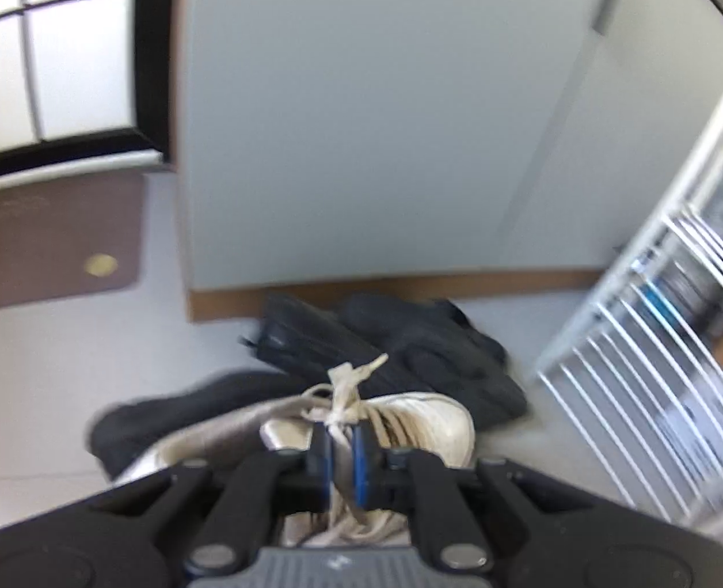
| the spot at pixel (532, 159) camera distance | 56 cm |
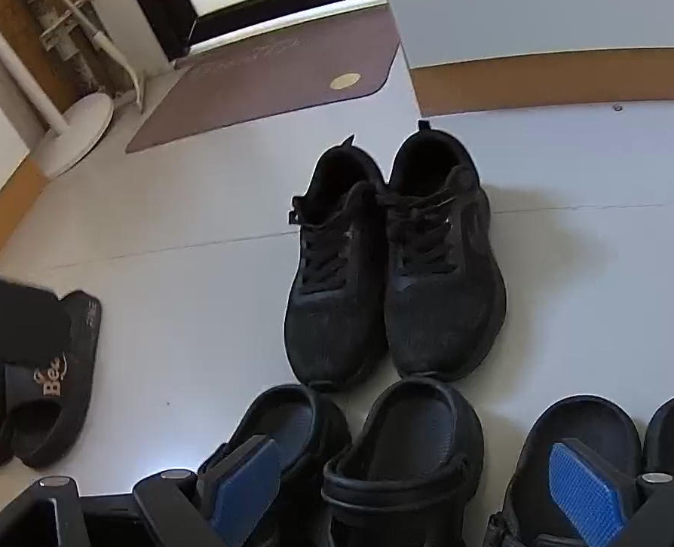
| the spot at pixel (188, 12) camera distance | 129 cm |
